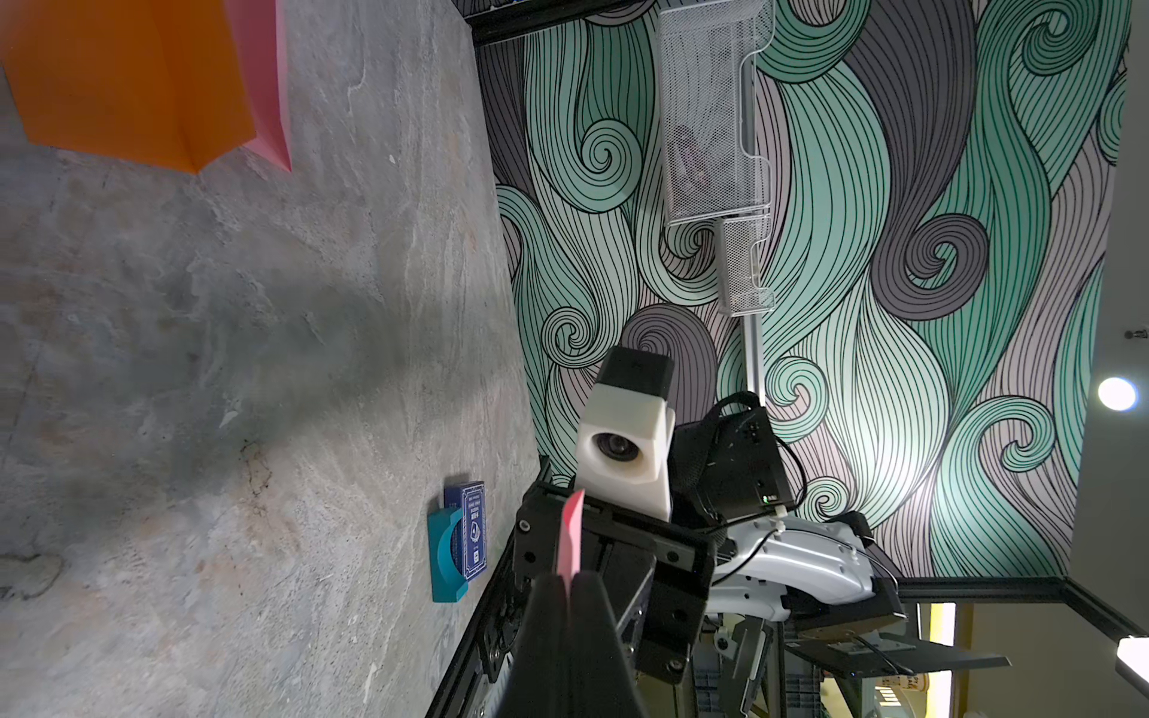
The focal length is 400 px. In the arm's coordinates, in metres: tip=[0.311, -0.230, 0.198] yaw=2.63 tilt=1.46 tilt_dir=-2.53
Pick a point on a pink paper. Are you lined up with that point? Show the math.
Pink paper: at (568, 566)
Where the gripper would land if lowered vertically: (9, 623)
Error right in the picture ≈ -0.002 m
Error up in the picture ≈ 0.006 m
Picture right, in the arm's axes = (cos(yaw), sin(yaw)) = (cos(2.63), sin(2.63)) = (-0.872, 0.490)
Picture up, in the arm's axes = (-sin(yaw), cos(yaw)) = (-0.490, -0.872)
Move = error right × picture right + error up × picture up = -0.002 × (-0.872, 0.490) + 0.006 × (-0.490, -0.872) = (-0.001, -0.006) m
Goal = tip + move = (0.311, -0.230) + (-0.001, -0.006) = (0.310, -0.236) m
Length of the move = √((-0.001)² + (-0.006)²) = 0.006 m
Lined up (within 0.02 m)? 0.006 < 0.02, so yes
